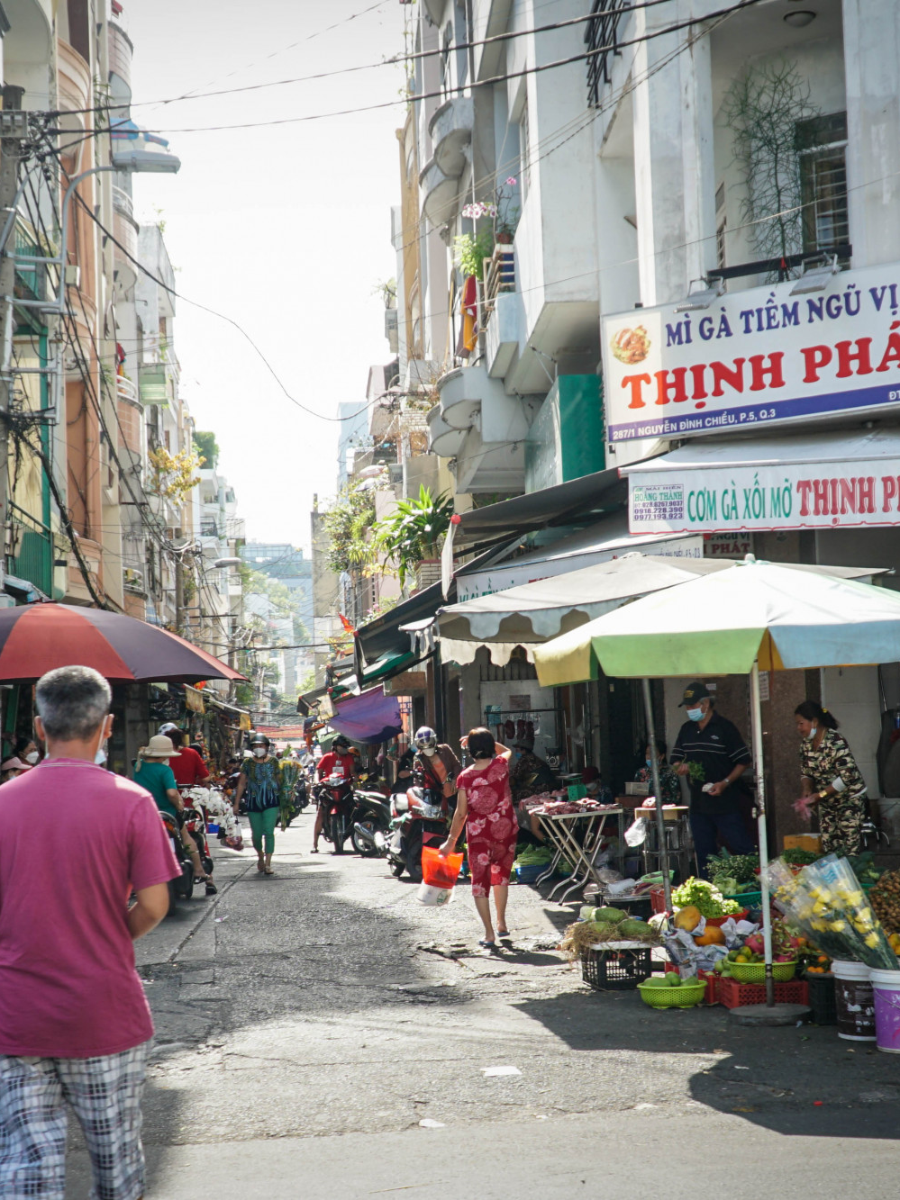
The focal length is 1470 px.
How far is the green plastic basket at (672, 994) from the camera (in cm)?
856.2
